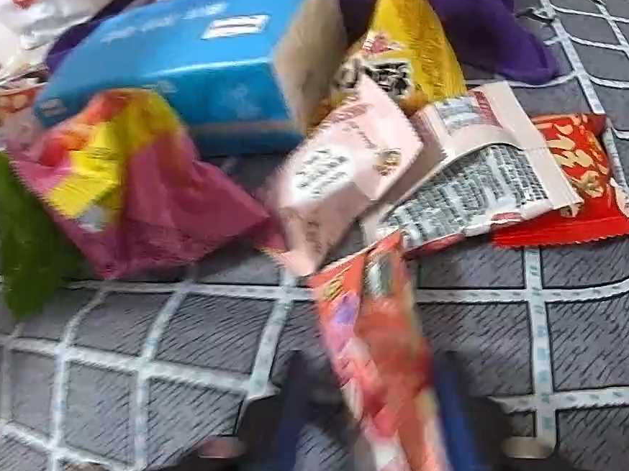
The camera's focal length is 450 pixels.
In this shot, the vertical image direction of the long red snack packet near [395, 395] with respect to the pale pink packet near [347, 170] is down.
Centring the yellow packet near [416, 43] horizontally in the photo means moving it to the left.
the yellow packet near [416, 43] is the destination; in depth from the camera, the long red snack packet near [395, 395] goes farther
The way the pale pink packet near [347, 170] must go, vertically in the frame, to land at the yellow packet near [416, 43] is up.
